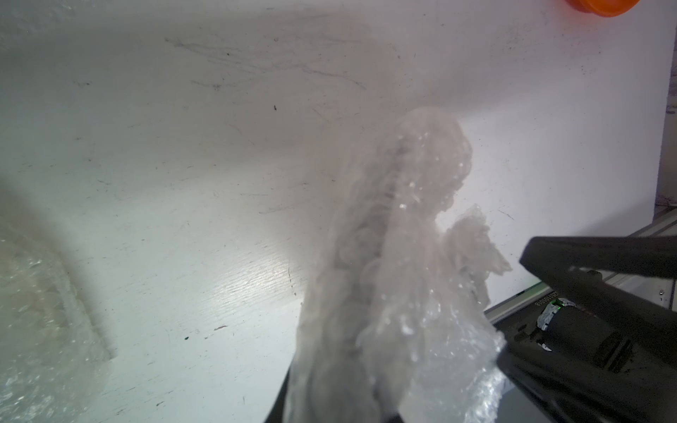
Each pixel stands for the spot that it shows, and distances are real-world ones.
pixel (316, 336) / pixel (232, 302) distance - 148 millimetres
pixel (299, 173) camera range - 193 millimetres
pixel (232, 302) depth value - 199 millimetres
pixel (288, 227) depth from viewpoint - 199 millimetres
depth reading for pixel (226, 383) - 213 millimetres
